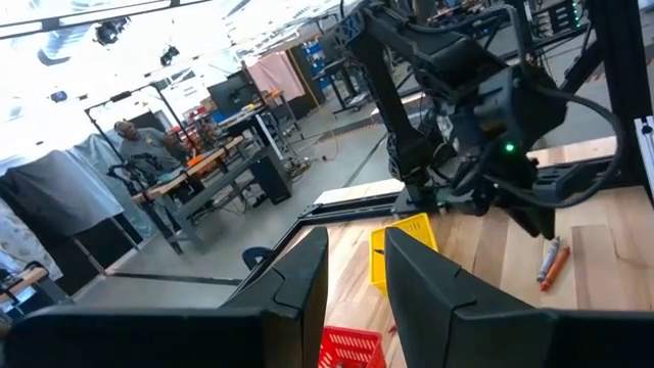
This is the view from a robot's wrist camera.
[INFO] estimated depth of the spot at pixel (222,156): 388.3 cm
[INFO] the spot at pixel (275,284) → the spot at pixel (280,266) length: 0.9 cm
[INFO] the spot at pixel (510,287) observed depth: 45.8 cm
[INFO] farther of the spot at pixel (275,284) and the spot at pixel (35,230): the spot at pixel (35,230)
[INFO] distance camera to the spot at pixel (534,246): 50.1 cm
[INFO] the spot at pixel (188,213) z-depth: 365.6 cm
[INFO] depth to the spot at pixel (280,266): 7.5 cm
